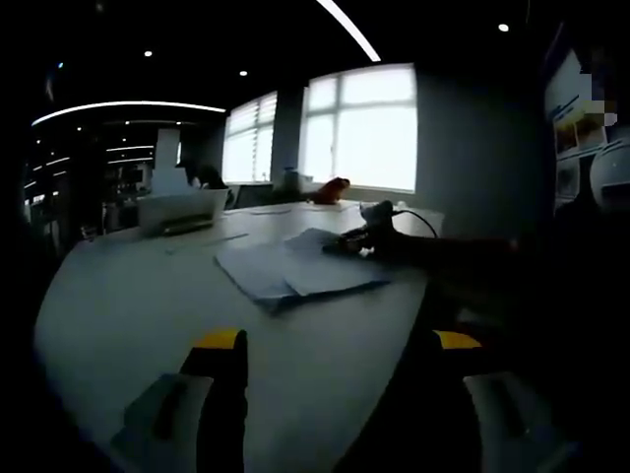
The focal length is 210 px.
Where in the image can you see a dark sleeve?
(463, 251)

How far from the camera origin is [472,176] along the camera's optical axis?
176.9cm

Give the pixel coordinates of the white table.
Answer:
[129,305]

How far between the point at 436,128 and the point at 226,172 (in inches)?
162.23

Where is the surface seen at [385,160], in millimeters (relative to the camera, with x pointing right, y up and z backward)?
(646, 916, -2317)

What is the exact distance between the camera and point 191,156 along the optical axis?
4913 millimetres

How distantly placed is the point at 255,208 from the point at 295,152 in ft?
6.57

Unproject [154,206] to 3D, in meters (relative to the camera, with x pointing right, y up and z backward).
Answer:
(-0.662, 0.112, -0.556)

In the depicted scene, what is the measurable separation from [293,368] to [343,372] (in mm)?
51

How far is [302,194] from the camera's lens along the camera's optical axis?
8.168ft

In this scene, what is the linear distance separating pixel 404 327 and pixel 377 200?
90.62 inches

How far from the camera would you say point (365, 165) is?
8.088 feet

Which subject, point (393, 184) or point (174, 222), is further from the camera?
point (393, 184)

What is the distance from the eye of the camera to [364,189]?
2497 mm

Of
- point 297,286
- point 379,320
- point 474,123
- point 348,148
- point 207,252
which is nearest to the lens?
point 379,320

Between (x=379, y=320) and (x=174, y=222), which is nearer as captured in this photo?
(x=379, y=320)

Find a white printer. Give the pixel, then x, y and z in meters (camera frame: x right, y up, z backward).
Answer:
(182, 209), at (-0.612, 0.112, -0.688)

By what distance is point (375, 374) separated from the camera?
6.87 inches

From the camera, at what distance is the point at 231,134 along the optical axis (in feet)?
12.44

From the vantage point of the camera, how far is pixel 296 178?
2476mm
